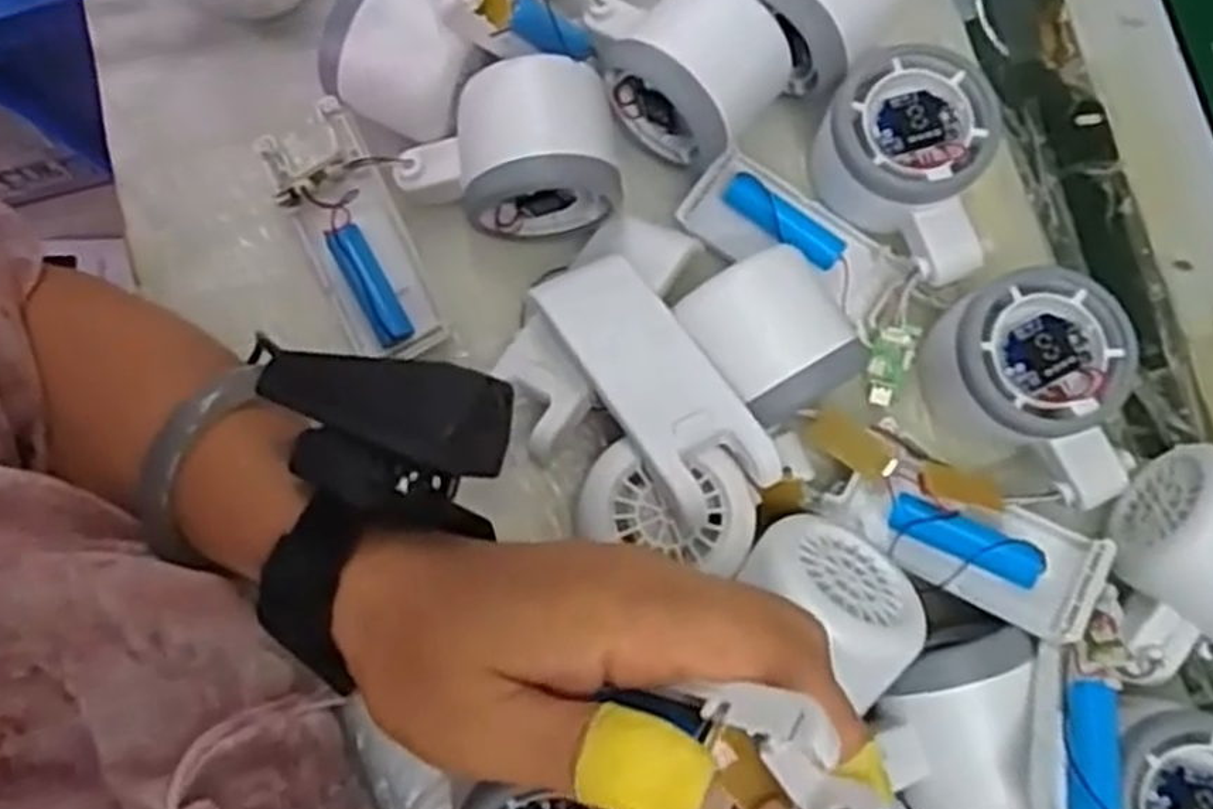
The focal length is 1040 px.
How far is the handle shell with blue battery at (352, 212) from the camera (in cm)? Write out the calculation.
Edge pixels: (316, 106), (438, 344)
Real size: about 10.3 cm
Apparent size = sqrt((438 - 316)^2 + (344 - 106)^2) = 267 px
Depth = focal length * real size / apparent size = 1040 * 10.3 / 267 = 40.1 cm
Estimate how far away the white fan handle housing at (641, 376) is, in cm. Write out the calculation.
Edge pixels: (604, 257), (761, 487)
Real size: about 9.5 cm
Apparent size = sqrt((761 - 604)^2 + (487 - 257)^2) = 278 px
Depth = focal length * real size / apparent size = 1040 * 9.5 / 278 = 35.5 cm
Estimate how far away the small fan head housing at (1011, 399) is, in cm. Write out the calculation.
Edge pixels: (1076, 271), (1076, 510)
Real size: about 8.6 cm
Apparent size = 510 - 271 = 239 px
Depth = focal length * real size / apparent size = 1040 * 8.6 / 239 = 37.4 cm
